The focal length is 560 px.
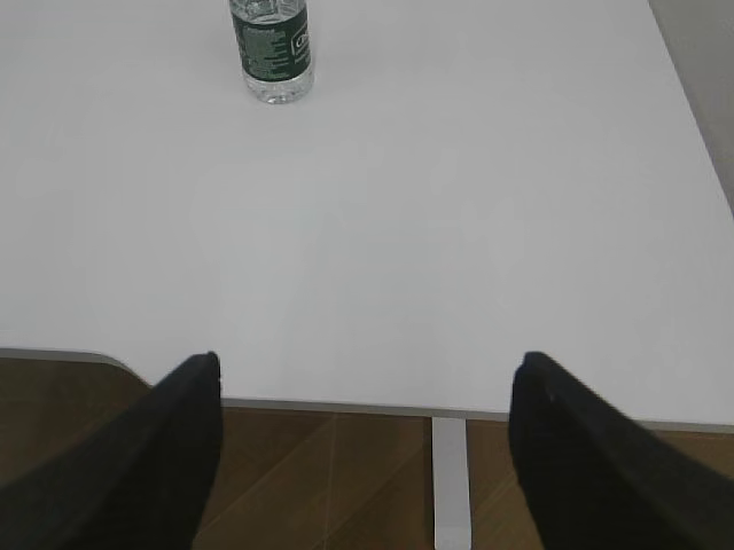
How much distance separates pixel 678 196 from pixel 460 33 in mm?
251

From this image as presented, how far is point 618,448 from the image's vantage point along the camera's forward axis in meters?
0.08

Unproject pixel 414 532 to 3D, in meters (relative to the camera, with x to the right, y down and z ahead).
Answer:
(0.076, 0.473, 0.963)

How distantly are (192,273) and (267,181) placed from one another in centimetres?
9.5

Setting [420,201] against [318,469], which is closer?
[420,201]

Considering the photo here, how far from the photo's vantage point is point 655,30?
1.829 feet

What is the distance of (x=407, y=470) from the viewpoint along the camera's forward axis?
1.01m

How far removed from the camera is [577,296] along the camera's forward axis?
1.265 ft

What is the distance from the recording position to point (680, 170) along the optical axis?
1.488ft

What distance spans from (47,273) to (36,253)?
0.02m

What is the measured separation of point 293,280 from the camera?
1.270 ft

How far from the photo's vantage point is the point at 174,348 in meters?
0.36

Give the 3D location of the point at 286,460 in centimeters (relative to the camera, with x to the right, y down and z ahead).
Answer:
(-14.9, 36.8, 100.9)

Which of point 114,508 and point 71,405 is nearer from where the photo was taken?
point 114,508

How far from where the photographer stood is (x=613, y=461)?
78mm

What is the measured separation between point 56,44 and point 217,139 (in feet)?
0.63

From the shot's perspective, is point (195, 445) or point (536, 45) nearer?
point (195, 445)
